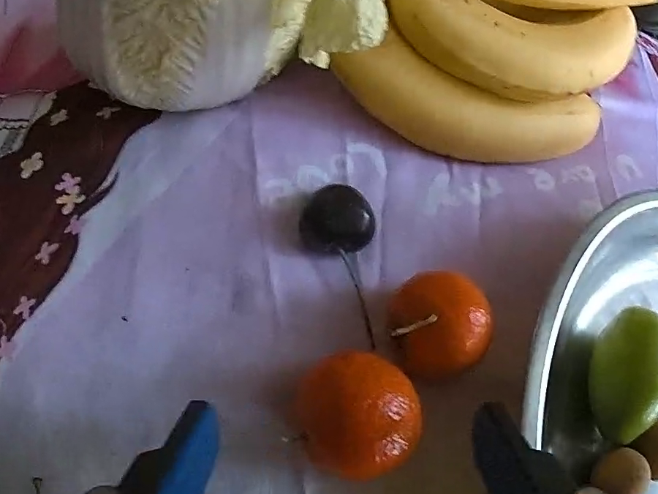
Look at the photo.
A caption banner slides in from one edge of the photo. From which edge, top or bottom, must it come to cover the orange tangerine located at column 358, row 414 before the dark cherry located at column 336, row 219?
bottom
If the robot kept only the left half of the image, would the green fruit located at column 632, row 376 still be visible?
no
If this photo were printed on thin paper and viewed through the back against a light, would the orange tangerine located at column 358, row 414 appear to the left or right of the green fruit located at column 632, row 376?
right
Measured horizontally, which side edge of the photo is a shorter distance from the steel bowl located at column 565, row 303: right or left?
right
